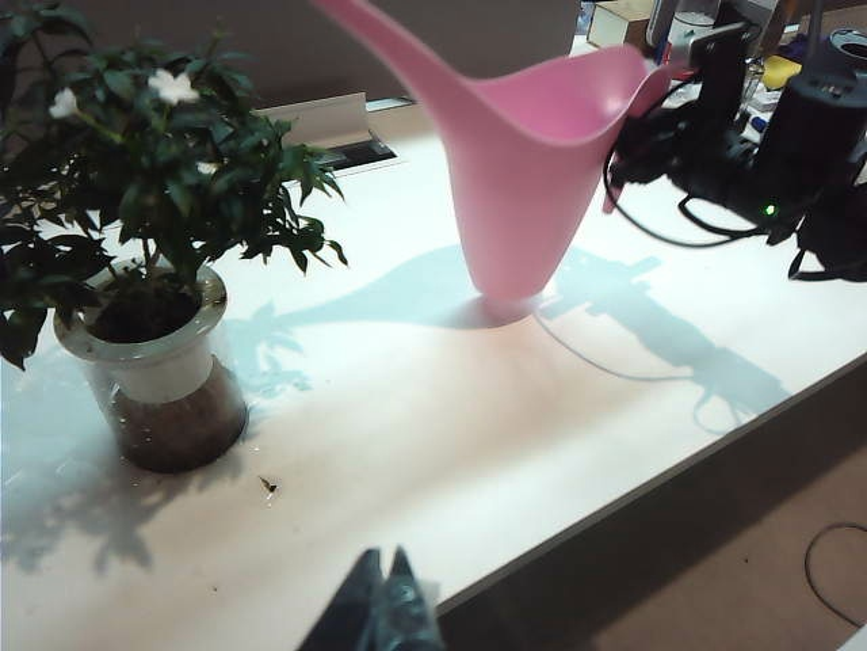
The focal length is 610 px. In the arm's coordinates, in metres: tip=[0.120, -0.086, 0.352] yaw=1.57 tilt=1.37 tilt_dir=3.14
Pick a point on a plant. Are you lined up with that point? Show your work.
Plant: pixel (149, 271)
Spot straight below the gripper: below the image
Offset right in the image ≈ -0.194 m
Offset up in the image ≈ 0.300 m
Image right, in the arm's axes = (cos(yaw), sin(yaw)) = (cos(1.57), sin(1.57)) = (0.001, 1.000)
Image up, in the arm's axes = (-sin(yaw), cos(yaw)) = (-1.000, 0.001)
Move = offset right × image right + offset up × image up = -0.194 × (0.001, 1.000) + 0.300 × (-1.000, 0.001) = (-0.300, -0.194) m
Target = tip + move = (0.120, -0.086) + (-0.300, -0.194) = (-0.180, -0.280) m
Distance to move = √((-0.300)² + (-0.194)²) = 0.357 m
Lined up (within 0.02 m)? 0.357 ≥ 0.02, so no
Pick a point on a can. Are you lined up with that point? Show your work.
Can: pixel (529, 176)
Spot straight below the gripper: below the image
Offset right in the image ≈ 0.076 m
Offset up in the image ≈ 0.406 m
Image right, in the arm's axes = (cos(yaw), sin(yaw)) = (cos(1.57), sin(1.57)) = (0.001, 1.000)
Image up, in the arm's axes = (-sin(yaw), cos(yaw)) = (-1.000, 0.001)
Move = offset right × image right + offset up × image up = 0.076 × (0.001, 1.000) + 0.406 × (-1.000, 0.001) = (-0.406, 0.076) m
Target = tip + move = (0.120, -0.086) + (-0.406, 0.076) = (-0.286, -0.010) m
Distance to move = √((-0.406)² + 0.076²) = 0.413 m
Lined up (within 0.02 m)? 0.413 ≥ 0.02, so no
